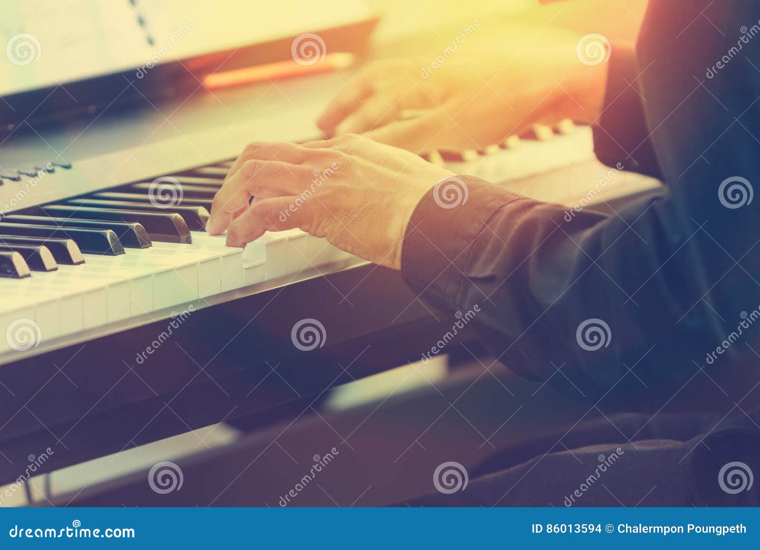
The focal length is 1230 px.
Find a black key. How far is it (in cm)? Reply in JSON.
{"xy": [144, 219], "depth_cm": 62.8}
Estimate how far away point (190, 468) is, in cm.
76.9
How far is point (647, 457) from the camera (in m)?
0.674
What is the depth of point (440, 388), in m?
0.852
